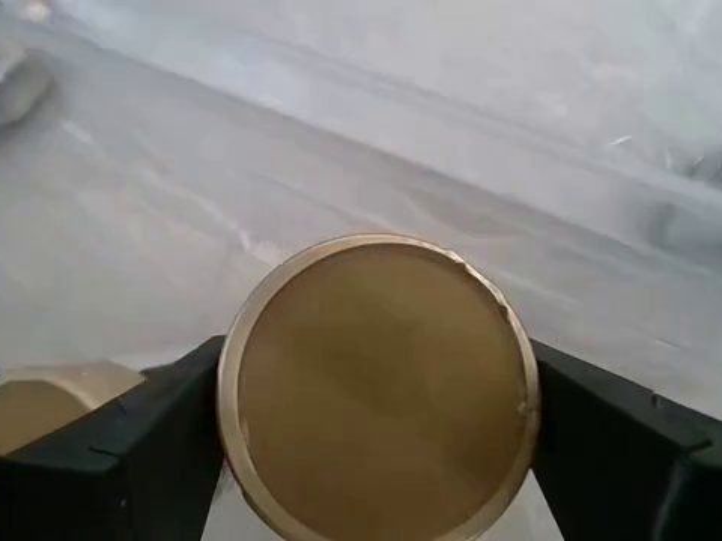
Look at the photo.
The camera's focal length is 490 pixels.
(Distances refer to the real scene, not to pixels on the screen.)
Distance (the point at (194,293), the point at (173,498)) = 0.172 m.
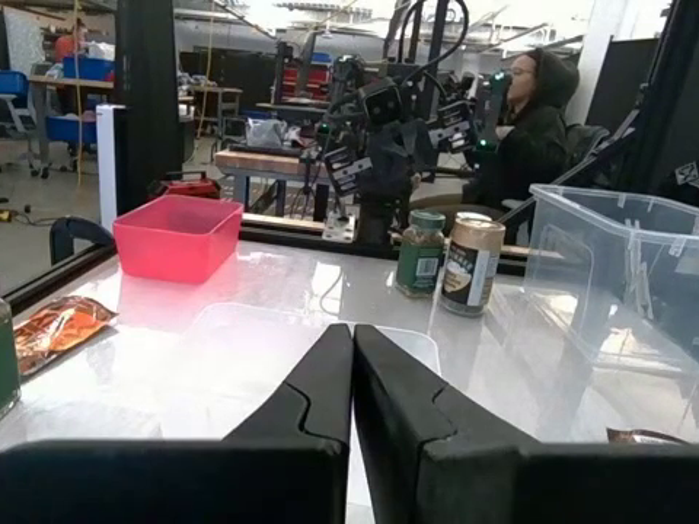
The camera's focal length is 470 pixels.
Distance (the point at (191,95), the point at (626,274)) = 4.313 m.
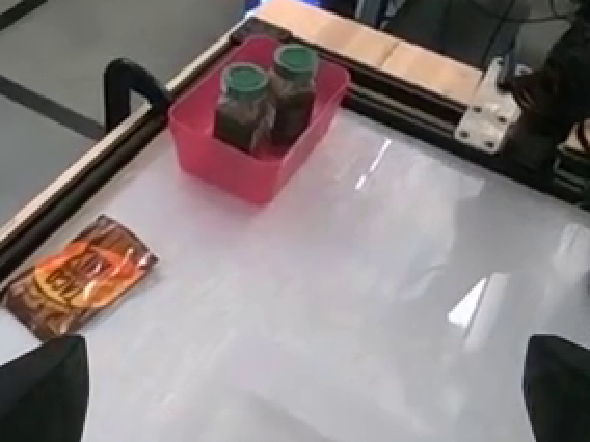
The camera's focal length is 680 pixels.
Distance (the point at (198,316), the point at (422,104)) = 0.407 m.
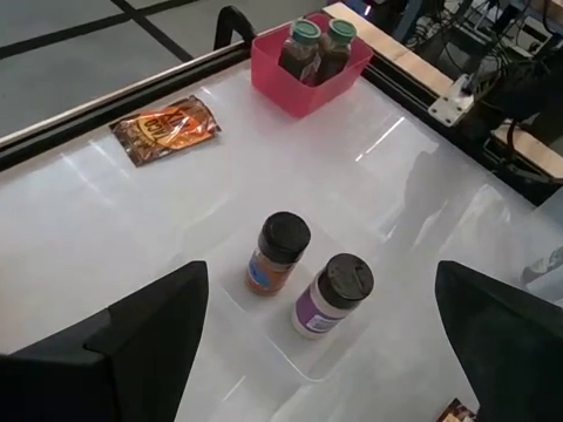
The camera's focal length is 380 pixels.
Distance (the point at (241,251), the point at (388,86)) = 0.443 m.
